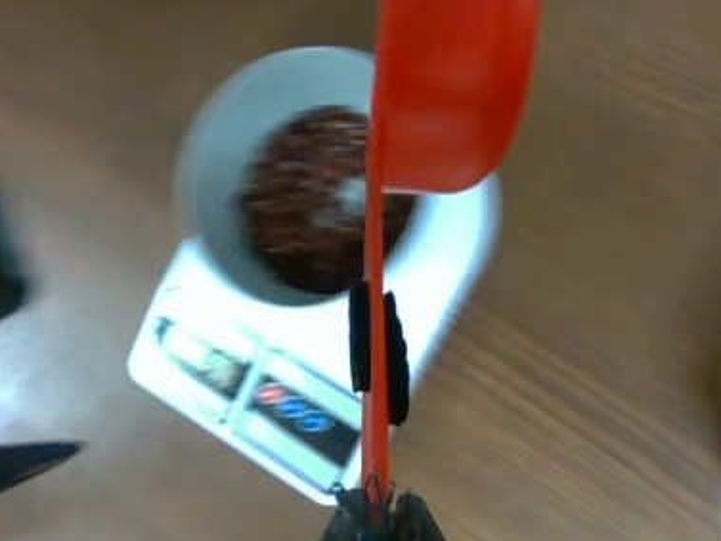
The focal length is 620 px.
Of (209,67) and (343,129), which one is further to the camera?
(209,67)

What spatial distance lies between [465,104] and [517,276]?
0.666ft

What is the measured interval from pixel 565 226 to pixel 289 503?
0.217m

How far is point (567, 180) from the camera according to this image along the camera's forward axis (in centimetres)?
33.1

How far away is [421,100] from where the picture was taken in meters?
0.139

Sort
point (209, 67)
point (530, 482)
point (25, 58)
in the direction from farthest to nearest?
1. point (25, 58)
2. point (209, 67)
3. point (530, 482)

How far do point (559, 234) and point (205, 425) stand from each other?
0.735ft

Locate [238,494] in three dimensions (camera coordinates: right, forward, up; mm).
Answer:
(-71, 358, -130)

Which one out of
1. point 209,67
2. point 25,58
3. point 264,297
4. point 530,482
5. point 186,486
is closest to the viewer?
point 264,297

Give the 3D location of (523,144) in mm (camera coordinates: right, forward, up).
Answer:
(90, 341, 69)

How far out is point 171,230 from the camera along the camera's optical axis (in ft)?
1.307

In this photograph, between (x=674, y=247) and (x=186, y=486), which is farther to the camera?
(x=186, y=486)

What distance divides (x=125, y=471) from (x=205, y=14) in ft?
0.969

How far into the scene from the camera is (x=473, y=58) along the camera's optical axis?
13.8 centimetres

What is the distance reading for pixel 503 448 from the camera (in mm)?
319

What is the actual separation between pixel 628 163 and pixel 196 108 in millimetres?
264

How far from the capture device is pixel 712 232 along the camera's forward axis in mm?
306

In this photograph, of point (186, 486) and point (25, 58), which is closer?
point (186, 486)

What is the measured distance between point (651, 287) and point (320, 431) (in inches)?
7.40

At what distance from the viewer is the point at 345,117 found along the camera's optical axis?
12.53 inches

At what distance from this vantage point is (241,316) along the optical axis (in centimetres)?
35.0

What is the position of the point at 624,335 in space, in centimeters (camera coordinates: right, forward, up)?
(13.6, 31.1, -3.3)

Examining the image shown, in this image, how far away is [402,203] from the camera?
0.308 m
